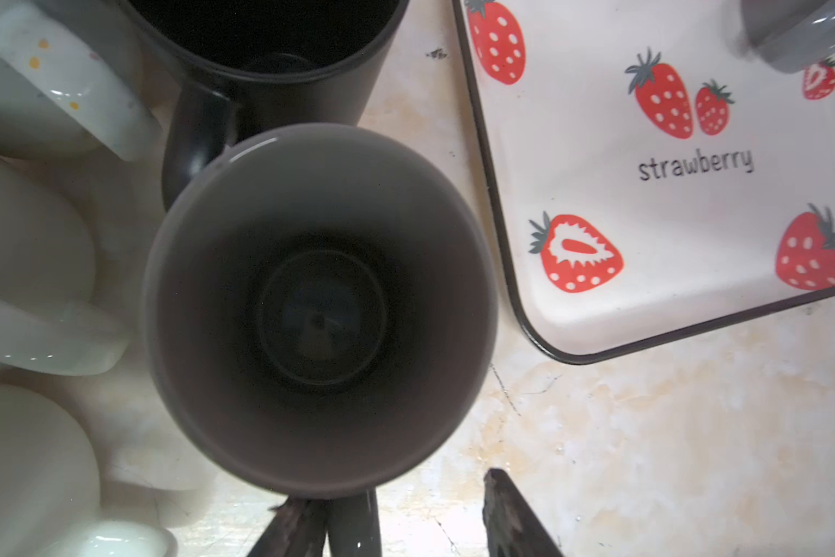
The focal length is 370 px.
Would a gripper moving from the grey mug at pixel [806, 16] to the white mug at pixel [11, 56] need to go leftward in the frame? Answer: Yes
Seen from the camera, in which direction would pushing the white mug at pixel [11, 56] sideways first bring it nearer to the grey mug at pixel [806, 16]: left or right? Answer: Right
If a hook dragged the strawberry tray at pixel [690, 179] horizontally until it reached the nearer side edge of the picture, would it move left or right? Answer: Right
